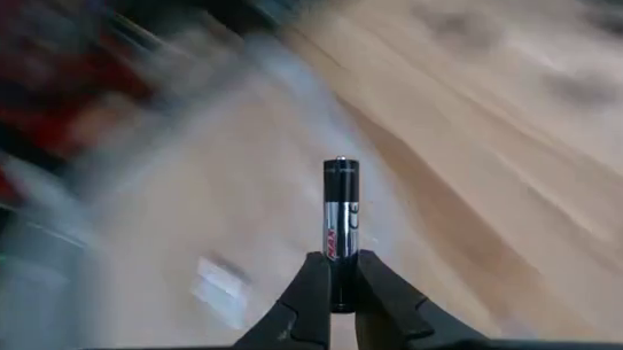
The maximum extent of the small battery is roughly 4 centimeters.
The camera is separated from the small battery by 10 centimeters.
